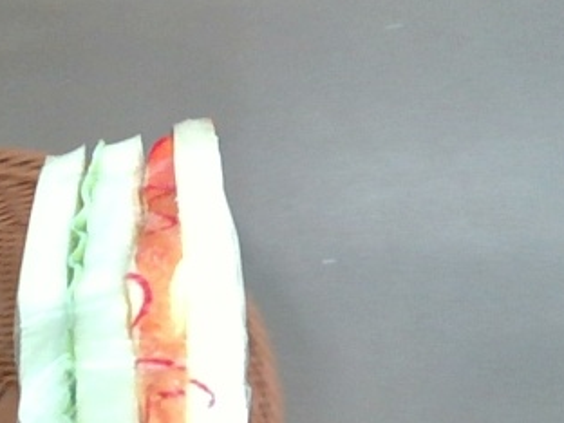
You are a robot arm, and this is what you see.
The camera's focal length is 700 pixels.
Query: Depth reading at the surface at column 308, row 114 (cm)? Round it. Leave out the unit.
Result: 42
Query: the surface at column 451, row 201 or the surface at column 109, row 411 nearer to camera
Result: surface at column 109, row 411
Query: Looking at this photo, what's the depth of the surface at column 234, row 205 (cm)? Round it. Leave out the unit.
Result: 41
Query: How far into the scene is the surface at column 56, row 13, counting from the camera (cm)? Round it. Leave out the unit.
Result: 41
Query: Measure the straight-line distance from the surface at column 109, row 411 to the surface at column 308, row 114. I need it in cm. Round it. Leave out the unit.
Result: 32
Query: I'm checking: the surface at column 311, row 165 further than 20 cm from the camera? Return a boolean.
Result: True
